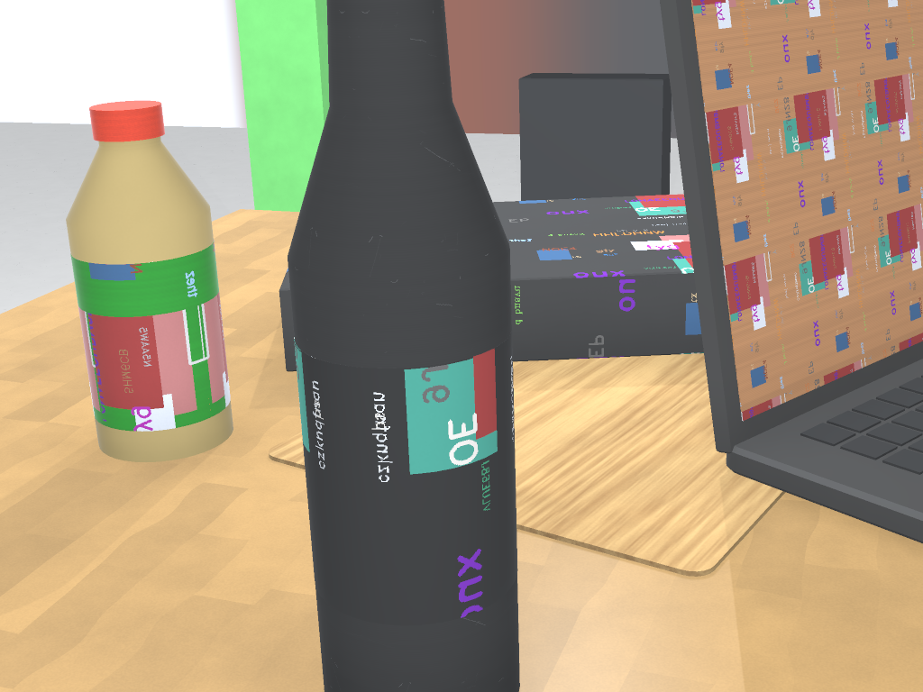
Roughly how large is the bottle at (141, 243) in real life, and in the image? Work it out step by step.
Physical size ≈ 15.6 cm
Endpoints: (122, 102), (172, 459)
Size in pixels = √((172 − 122)² + (459 − 102)²) = 360 px
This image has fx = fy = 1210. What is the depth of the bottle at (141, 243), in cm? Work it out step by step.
Distance = focal length × physical size ÷ size in pixels = 1210 × 15.6 ÷ 360 = 52.4 cm
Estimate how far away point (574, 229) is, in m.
0.718
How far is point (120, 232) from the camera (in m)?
0.503
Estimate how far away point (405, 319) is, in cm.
30.2
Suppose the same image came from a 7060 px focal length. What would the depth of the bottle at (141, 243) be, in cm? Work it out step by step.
Distance = focal length × physical size ÷ size in pixels = 7060 × 15.6 ÷ 360 = 305.9 cm
